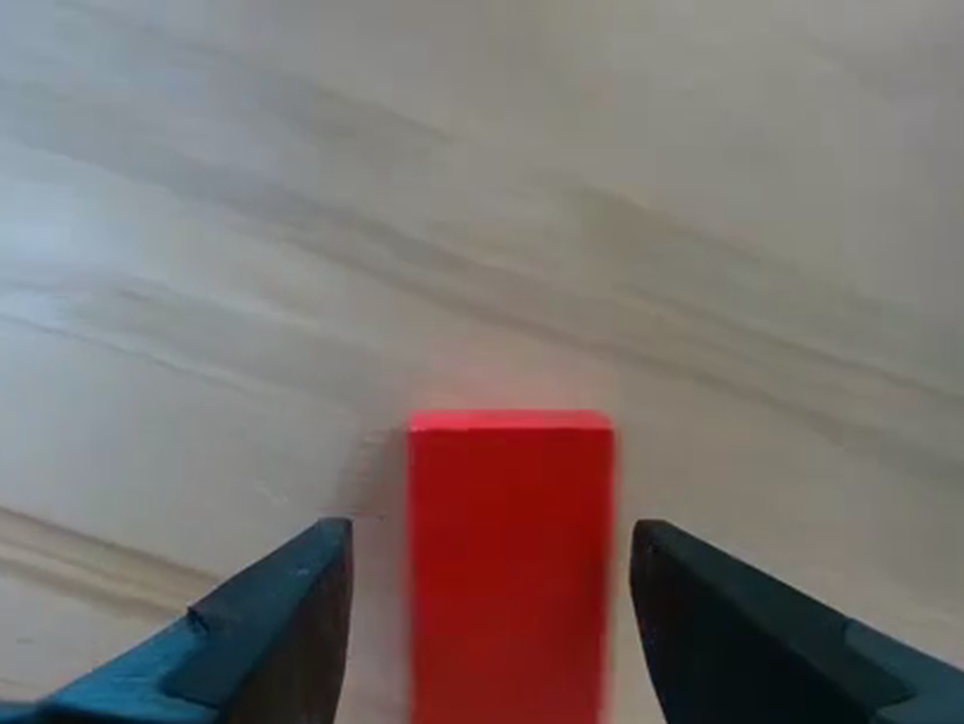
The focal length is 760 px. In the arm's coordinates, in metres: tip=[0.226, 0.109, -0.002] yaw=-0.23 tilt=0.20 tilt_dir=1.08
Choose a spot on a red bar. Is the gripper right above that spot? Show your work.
Red bar: pixel (504, 600)
Where the gripper would land: (500, 546)
Error right in the image ≈ 0.001 m
Error up in the image ≈ -0.009 m
Image right, in the arm's axes = (cos(yaw), sin(yaw)) = (cos(-0.23), sin(-0.23)) = (0.974, -0.228)
Image up, in the arm's axes = (-sin(yaw), cos(yaw)) = (0.228, 0.974)
Move = error right × image right + error up × image up = 0.001 × (0.974, -0.228) + (-0.009) × (0.228, 0.974) = (-0.001, -0.009) m
New position = tip + move = (0.226, 0.109) + (-0.001, -0.009) = (0.225, 0.100) m
Length of the move = √((-0.001)² + (-0.009)²) = 0.009 m
Lined up (within 0.02 m)? 0.009 < 0.02, so yes
